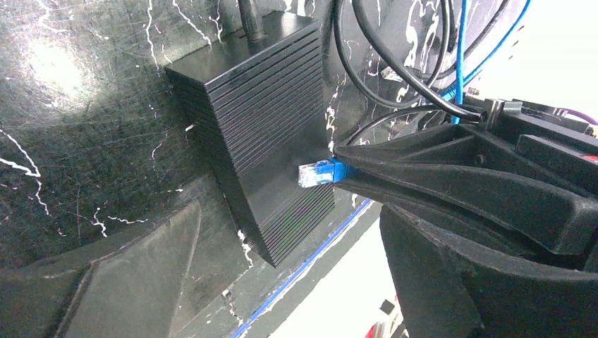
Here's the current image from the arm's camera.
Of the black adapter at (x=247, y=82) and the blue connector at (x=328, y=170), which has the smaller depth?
The black adapter is closer.

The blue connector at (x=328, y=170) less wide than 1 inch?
yes

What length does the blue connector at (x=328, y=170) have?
Estimated 3.3 centimeters.

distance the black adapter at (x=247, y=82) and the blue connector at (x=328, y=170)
Roughly 7.9 centimeters in a straight line.

